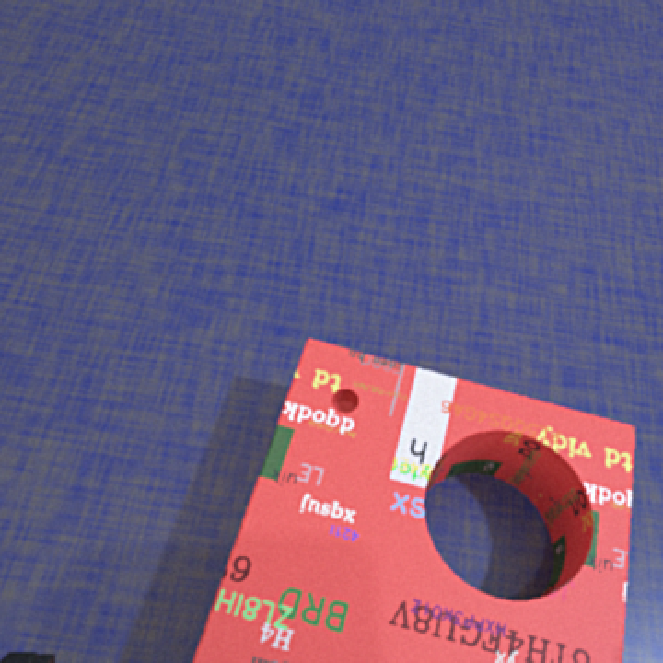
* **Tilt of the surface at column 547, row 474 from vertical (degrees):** 0
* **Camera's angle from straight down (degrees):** 32
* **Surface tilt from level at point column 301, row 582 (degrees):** 0
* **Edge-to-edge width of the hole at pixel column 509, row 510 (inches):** 1.4
